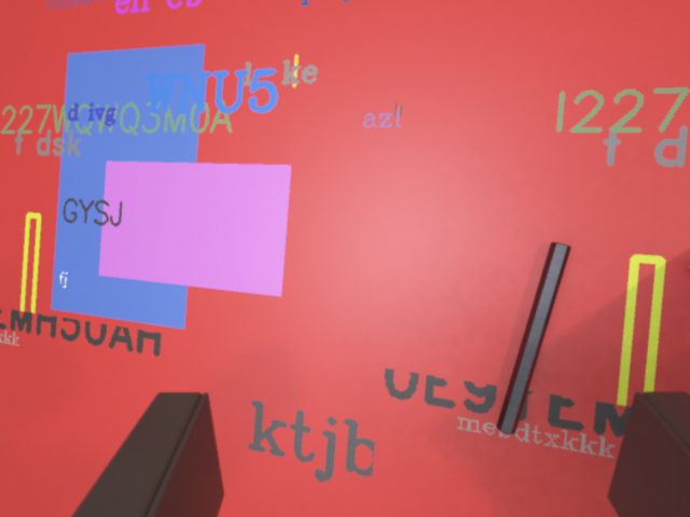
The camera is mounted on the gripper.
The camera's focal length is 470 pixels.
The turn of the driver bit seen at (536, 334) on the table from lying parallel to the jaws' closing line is 74°.
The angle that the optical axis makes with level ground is 72°.
